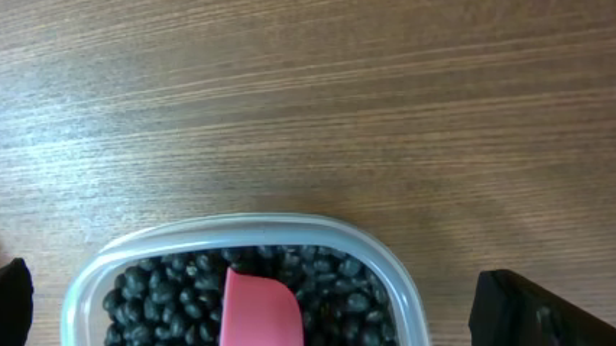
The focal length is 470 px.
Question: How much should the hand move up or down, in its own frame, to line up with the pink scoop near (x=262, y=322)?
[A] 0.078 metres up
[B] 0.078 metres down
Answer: [B]

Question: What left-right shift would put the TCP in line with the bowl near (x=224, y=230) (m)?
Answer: 0.015 metres left

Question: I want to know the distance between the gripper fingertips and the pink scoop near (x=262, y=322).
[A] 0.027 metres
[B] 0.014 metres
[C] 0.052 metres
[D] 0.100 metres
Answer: [D]

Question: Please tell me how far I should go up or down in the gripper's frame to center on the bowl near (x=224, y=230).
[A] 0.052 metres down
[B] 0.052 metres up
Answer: [A]

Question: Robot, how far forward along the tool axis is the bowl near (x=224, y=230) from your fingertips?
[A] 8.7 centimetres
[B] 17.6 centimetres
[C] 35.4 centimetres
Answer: [A]

